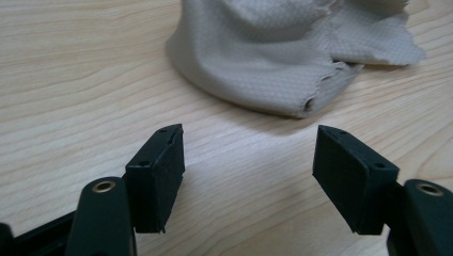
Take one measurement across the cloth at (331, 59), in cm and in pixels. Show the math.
Physical size ≈ 17.4 cm
Opposite edges: (170, 59), (421, 59)
Apparent size = 421 − 170 = 251 px
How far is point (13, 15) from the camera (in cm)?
16.0
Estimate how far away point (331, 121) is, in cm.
13.6
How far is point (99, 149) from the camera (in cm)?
11.5
